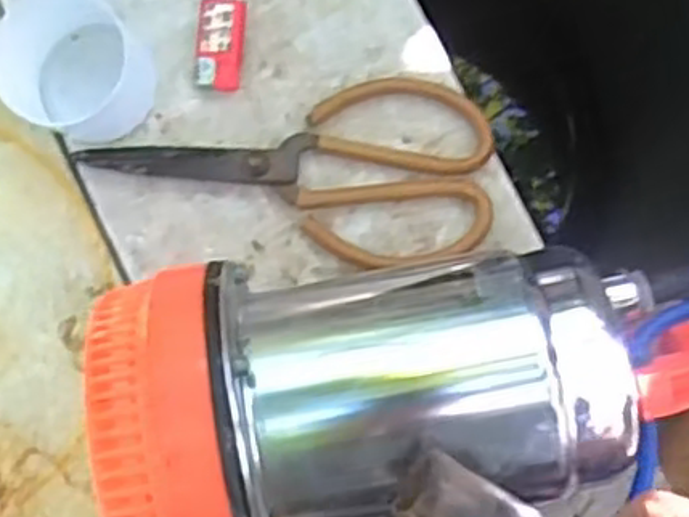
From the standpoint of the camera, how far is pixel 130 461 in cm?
34.3

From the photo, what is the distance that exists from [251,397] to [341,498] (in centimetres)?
5.1

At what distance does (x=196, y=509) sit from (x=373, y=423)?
0.234 feet

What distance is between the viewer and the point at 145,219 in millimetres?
496

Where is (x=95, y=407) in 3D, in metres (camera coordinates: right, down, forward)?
(-0.090, 0.054, 0.350)

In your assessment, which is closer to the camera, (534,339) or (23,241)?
(534,339)

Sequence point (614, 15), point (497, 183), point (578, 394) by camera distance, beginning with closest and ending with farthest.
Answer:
point (578, 394), point (497, 183), point (614, 15)

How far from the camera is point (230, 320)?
368 millimetres

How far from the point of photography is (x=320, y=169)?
489 millimetres

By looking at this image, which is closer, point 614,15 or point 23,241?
point 23,241

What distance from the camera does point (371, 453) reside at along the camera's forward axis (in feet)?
1.178

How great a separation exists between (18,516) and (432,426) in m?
0.249

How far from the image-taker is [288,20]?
0.495 m

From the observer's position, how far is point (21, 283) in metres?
0.498

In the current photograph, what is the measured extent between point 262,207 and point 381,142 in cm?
6.9

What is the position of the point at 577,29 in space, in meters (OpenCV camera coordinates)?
(0.255, -0.251, 1.057)

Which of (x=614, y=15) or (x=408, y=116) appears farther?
(x=614, y=15)

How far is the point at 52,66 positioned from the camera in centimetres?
50.6

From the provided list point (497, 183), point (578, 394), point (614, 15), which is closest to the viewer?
point (578, 394)

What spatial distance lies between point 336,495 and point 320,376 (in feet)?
0.145

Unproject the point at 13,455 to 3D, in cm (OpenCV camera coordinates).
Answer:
(-16.9, 10.1, 49.3)

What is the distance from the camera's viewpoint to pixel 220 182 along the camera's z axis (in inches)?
19.15

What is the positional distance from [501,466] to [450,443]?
21mm
